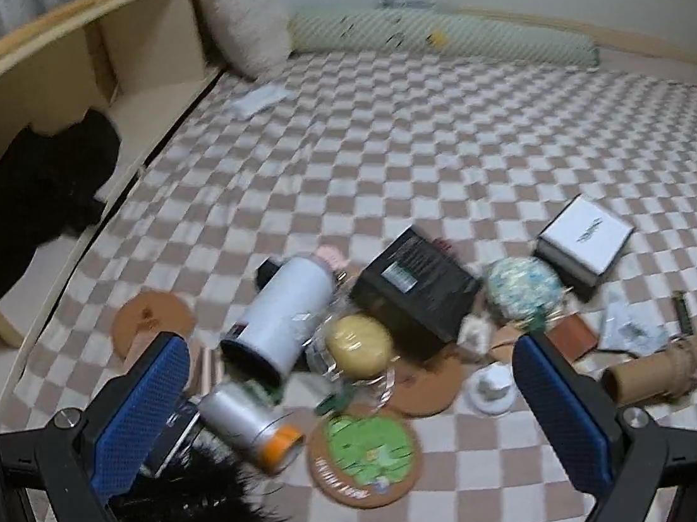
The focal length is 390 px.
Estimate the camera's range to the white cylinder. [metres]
0.313 m
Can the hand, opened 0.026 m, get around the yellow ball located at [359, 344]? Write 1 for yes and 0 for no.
0
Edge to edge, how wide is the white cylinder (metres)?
0.061 m
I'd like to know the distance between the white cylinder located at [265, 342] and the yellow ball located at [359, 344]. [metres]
0.082 m
